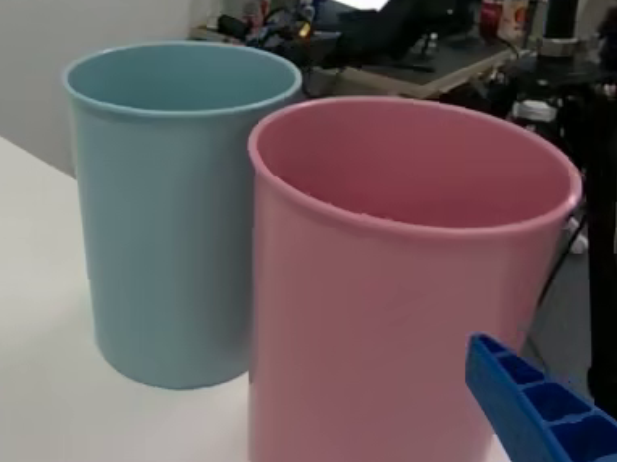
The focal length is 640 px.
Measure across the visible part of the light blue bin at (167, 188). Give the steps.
Actual span ≈ 26.6 cm
Edge pixels: (182, 42), (182, 386)
Span in pixels = 386 - 42 = 344 px
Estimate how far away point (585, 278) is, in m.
1.99
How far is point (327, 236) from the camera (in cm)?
27.7
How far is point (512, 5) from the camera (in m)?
1.91
